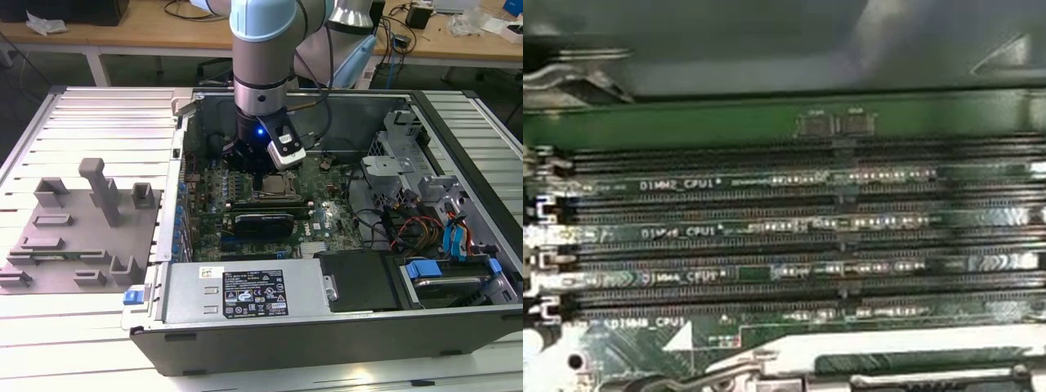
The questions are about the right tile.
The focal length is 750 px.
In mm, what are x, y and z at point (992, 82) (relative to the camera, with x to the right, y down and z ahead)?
(47, -25, 171)

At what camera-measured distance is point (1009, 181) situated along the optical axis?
17.0cm

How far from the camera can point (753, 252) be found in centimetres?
16.8

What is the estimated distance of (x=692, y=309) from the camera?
16.7 cm

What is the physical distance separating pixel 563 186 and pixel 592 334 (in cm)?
3.4

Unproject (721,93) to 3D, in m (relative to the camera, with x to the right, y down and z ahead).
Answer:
(-0.014, -0.023, 0.171)

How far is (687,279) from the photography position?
16.7cm

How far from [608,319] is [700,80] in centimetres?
5.7

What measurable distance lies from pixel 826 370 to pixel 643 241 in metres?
0.05

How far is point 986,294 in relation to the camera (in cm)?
16.9

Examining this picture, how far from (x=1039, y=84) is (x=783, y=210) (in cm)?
6.5

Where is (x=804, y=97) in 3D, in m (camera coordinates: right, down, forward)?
(0.004, -0.022, 0.170)

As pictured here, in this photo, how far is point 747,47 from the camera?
14.8cm

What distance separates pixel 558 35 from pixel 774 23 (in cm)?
3.8

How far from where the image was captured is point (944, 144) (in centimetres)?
17.0

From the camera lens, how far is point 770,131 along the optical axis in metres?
0.17

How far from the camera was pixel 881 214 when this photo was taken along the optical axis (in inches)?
6.65

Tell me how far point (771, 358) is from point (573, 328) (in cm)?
4.5
